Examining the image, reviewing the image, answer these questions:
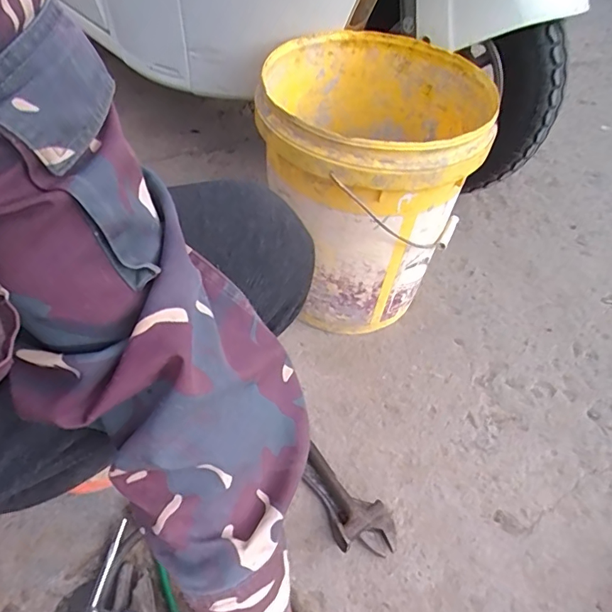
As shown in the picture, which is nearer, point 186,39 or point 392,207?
point 392,207

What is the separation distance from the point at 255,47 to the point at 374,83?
18.2cm

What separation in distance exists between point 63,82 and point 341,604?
0.57 meters

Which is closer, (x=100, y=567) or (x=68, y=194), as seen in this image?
(x=68, y=194)

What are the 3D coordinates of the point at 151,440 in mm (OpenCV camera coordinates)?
(-82, 71, 257)

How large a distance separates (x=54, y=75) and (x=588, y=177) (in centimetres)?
111.1

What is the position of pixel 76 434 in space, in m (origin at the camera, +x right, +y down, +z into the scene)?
(-0.164, 0.092, 0.344)

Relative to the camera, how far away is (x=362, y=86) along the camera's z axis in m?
0.73

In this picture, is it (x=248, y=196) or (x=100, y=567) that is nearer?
(x=248, y=196)

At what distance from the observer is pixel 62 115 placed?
0.21 m

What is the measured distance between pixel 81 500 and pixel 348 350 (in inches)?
16.70

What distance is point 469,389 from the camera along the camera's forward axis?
74.2cm

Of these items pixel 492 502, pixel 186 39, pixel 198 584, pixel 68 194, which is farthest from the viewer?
pixel 186 39

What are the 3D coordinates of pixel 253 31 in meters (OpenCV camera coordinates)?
(-0.076, -0.395, 0.694)

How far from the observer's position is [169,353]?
0.786ft

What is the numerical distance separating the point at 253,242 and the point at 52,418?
16.4 centimetres

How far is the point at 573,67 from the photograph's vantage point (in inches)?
45.91

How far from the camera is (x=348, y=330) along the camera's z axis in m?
0.79

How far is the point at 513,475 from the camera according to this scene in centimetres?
65.5

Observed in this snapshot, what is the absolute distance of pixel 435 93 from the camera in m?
0.68

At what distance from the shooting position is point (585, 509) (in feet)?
2.08

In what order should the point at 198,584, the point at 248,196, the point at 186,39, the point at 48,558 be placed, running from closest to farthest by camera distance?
the point at 198,584 < the point at 248,196 < the point at 48,558 < the point at 186,39

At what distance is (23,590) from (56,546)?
0.05 metres
